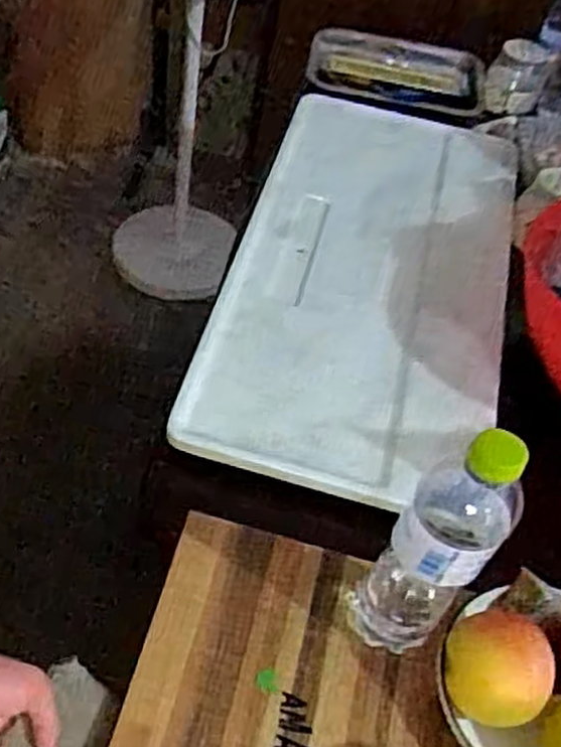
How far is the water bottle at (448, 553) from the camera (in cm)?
54.9
